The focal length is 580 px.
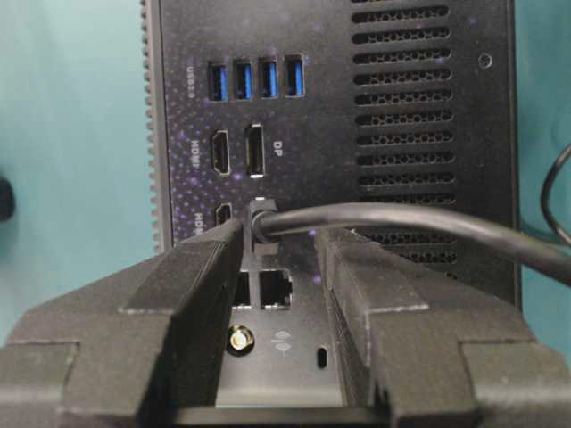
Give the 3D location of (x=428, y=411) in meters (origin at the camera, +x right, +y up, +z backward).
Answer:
(0.018, -0.023, -0.069)

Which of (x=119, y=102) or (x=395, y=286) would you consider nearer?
(x=395, y=286)

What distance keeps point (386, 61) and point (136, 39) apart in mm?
229

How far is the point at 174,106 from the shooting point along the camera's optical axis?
18.6 centimetres

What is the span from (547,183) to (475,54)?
0.499ft

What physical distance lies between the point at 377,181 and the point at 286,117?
3.5 centimetres

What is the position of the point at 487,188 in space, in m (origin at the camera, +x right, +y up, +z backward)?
(0.061, 0.010, -0.173)

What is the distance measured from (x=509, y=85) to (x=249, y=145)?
0.081m

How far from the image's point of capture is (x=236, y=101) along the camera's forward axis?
0.183 meters

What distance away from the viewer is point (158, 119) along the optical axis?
18.8 centimetres

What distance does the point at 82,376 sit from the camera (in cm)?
7.5

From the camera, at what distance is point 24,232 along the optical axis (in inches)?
16.27

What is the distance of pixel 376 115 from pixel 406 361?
0.114 meters

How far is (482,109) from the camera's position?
0.565ft

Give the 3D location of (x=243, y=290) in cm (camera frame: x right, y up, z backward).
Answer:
(-1.3, -2.2, -19.2)

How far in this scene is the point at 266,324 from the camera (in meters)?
0.188

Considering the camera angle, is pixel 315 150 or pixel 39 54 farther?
pixel 39 54

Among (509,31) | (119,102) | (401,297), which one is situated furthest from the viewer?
(119,102)

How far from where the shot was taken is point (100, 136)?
0.383m

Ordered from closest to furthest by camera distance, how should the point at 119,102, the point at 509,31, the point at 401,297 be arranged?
the point at 401,297 → the point at 509,31 → the point at 119,102

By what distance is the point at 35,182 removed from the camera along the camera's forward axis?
0.405m

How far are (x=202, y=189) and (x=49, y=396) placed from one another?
0.120 metres
